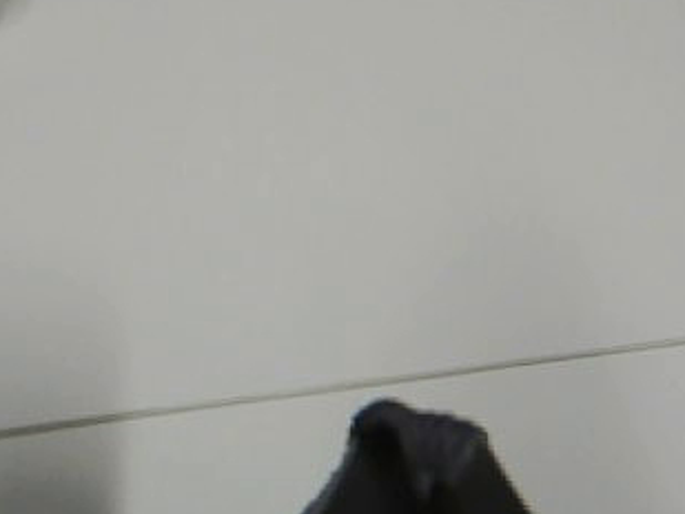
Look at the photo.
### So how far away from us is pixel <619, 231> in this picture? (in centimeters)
64.1 cm

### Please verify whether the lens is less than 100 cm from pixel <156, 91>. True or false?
True

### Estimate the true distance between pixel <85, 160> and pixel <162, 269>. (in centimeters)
11.3 cm

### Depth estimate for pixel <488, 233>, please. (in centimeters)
64.9 cm

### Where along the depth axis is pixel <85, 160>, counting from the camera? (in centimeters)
72.2 cm

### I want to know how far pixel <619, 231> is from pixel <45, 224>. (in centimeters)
35.1 cm

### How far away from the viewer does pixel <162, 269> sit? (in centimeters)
65.7 cm

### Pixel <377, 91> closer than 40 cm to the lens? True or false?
False

